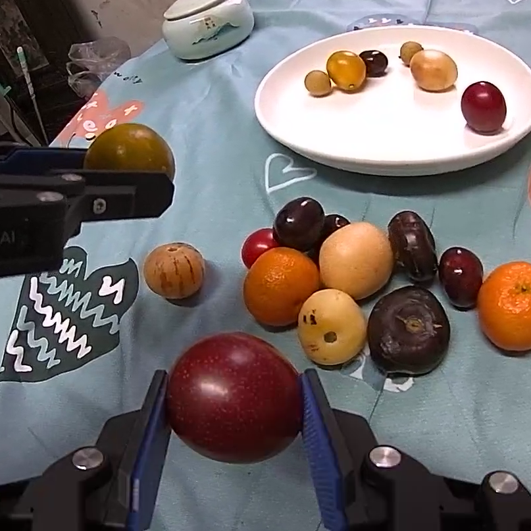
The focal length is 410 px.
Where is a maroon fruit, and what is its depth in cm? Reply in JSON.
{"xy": [234, 394], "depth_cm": 9.5}
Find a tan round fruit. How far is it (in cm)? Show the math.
Position in the image: (354, 254)
Opposite edges: (320, 273), (392, 249)
Size in the image = √((392 − 320)² + (273 − 249)²) = 76 px
True size ≈ 4.2 cm
Distance from the camera = focal length × true size ÷ size in the image = 410 × 4.2 ÷ 76 = 22.7 cm
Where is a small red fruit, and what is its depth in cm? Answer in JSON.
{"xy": [260, 239], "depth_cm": 25.2}
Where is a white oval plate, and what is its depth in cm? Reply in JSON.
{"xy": [383, 129], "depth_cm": 30.0}
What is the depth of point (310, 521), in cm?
16.8
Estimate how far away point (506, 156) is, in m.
0.246
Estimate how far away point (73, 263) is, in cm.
34.5
